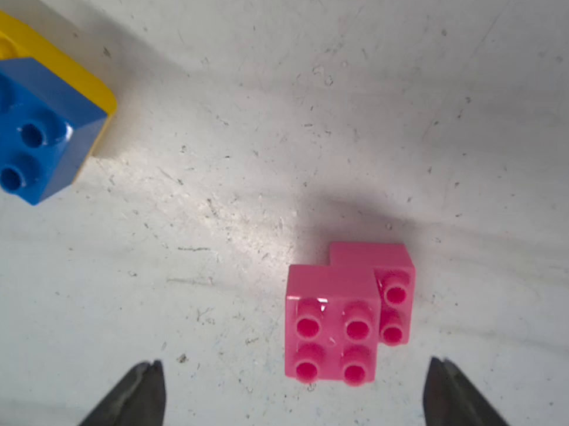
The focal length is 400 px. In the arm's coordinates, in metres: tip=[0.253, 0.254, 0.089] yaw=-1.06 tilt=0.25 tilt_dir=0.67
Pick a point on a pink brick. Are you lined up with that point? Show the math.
Pink brick: at (331, 293)
Where the gripper would land: (300, 299)
Offset right in the image ~ 0.010 m
Offset up in the image ~ 0.001 m
Image right, in the arm's axes = (cos(yaw), sin(yaw)) = (cos(-1.06), sin(-1.06)) = (0.489, -0.872)
Image up, in the arm's axes = (-sin(yaw), cos(yaw)) = (0.872, 0.489)
Move = offset right * image right + offset up * image up = 0.010 * (0.489, -0.872) + 0.001 * (0.872, 0.489) = (0.006, -0.008) m
New position = tip + move = (0.253, 0.254) + (0.006, -0.008) = (0.259, 0.246) m
Length of the move = sqrt(0.006**2 + (-0.008)**2) = 0.010 m
Lined up (within 0.02 m)? 0.010 < 0.02, so yes
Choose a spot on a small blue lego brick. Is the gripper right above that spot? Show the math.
Small blue lego brick: at (30, 127)
Where the gripper would land: (300, 299)
Offset right in the image ~ -0.082 m
Offset up in the image ~ 0.053 m
Image right, in the arm's axes = (cos(yaw), sin(yaw)) = (cos(-1.06), sin(-1.06)) = (0.489, -0.872)
Image up, in the arm's axes = (-sin(yaw), cos(yaw)) = (0.872, 0.489)
Move = offset right * image right + offset up * image up = -0.082 * (0.489, -0.872) + 0.053 * (0.872, 0.489) = (0.006, 0.097) m
New position = tip + move = (0.253, 0.254) + (0.006, 0.097) = (0.259, 0.351) m
Length of the move = sqrt(0.006**2 + 0.097**2) = 0.097 m
Lined up (within 0.02 m)? 0.097 >= 0.02, so no
